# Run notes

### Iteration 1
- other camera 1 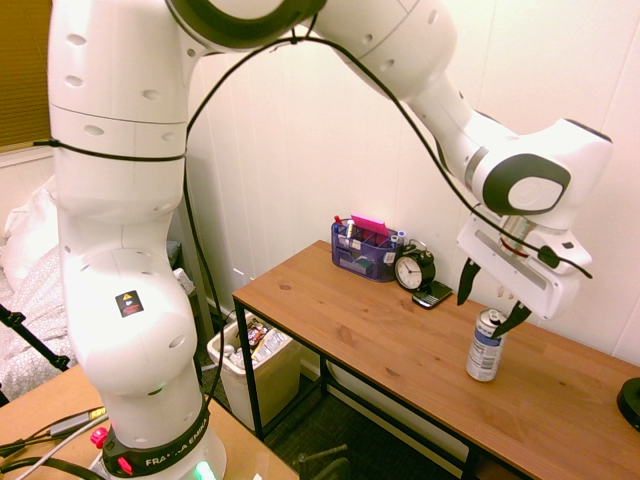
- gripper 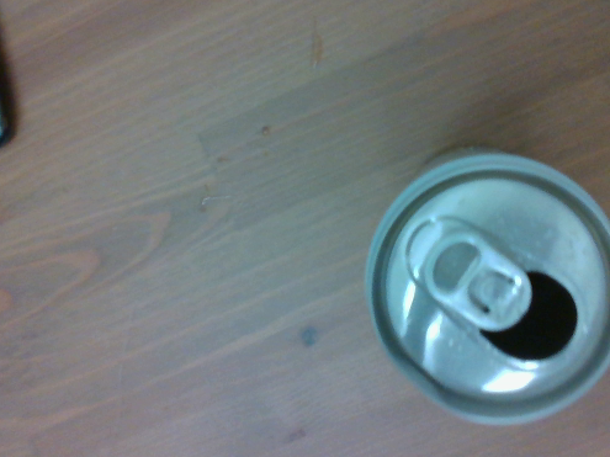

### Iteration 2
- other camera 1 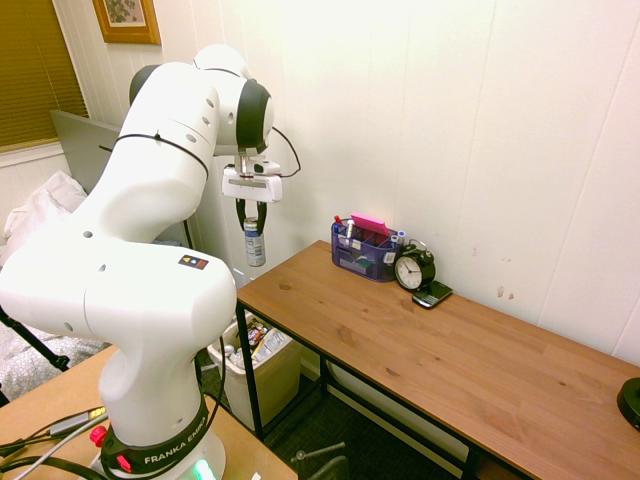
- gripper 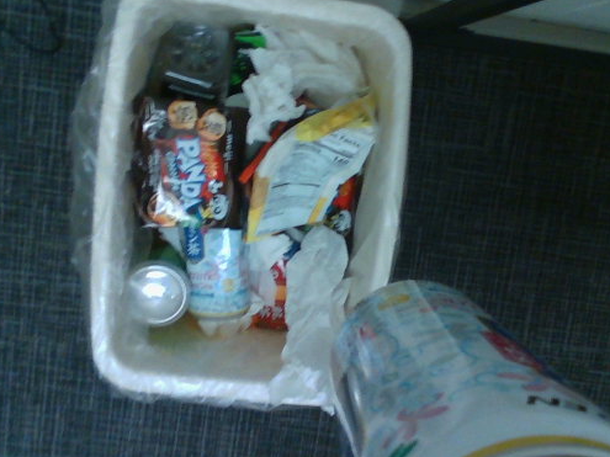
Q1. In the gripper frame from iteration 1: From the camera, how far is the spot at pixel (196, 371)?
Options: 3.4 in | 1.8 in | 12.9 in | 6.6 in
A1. 12.9 in

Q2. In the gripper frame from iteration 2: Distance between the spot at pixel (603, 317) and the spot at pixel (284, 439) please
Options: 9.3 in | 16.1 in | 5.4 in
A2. 9.3 in

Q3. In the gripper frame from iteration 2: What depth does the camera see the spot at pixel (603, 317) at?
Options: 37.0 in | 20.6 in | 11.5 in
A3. 20.6 in

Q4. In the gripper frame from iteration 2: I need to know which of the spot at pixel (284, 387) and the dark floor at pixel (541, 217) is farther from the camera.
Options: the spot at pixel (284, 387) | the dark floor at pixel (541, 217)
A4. the dark floor at pixel (541, 217)

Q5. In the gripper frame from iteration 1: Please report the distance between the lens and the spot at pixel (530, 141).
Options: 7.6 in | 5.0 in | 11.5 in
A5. 11.5 in

